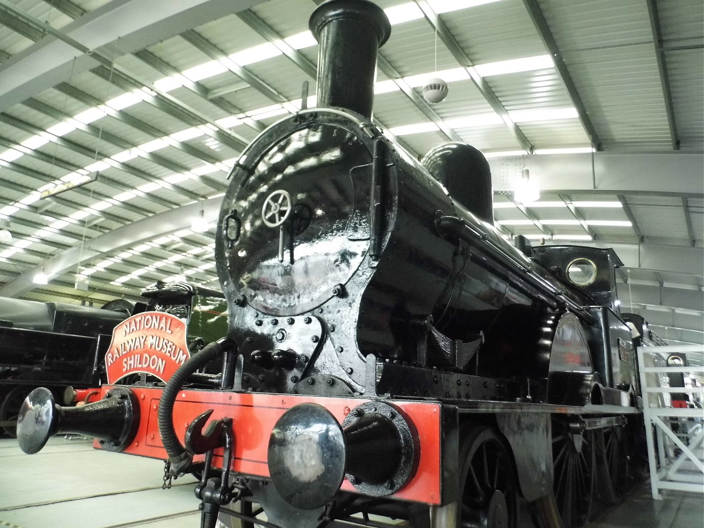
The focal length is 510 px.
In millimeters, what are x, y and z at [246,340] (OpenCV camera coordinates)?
(-512, 374, 2502)

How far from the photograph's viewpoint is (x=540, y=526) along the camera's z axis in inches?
115

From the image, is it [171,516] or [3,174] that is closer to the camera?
[171,516]

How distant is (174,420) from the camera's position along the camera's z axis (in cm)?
224

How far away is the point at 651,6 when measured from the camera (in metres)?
6.00

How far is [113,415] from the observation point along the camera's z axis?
2.29 metres

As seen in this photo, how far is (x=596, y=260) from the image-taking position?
6125mm

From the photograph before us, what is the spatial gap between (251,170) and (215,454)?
1.49 metres

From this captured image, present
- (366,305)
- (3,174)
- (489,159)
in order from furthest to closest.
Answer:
1. (3,174)
2. (489,159)
3. (366,305)

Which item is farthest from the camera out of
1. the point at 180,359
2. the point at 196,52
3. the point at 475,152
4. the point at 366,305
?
the point at 196,52

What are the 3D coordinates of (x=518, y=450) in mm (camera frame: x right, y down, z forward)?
(756, 845, 2332)

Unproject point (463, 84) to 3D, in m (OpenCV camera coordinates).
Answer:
(1.78, -2.86, 8.17)

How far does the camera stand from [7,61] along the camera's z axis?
825cm

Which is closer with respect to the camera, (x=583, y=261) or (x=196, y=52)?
(x=583, y=261)

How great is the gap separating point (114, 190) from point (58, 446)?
900cm

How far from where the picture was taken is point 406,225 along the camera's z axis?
2.23 meters

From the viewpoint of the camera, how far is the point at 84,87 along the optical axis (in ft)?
30.6

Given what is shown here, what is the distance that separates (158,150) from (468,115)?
22.9 ft

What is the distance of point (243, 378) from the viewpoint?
242 cm

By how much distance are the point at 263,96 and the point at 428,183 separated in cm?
739

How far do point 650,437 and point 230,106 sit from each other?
329 inches

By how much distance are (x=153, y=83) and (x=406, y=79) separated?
4408 mm

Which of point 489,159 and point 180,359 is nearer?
point 180,359
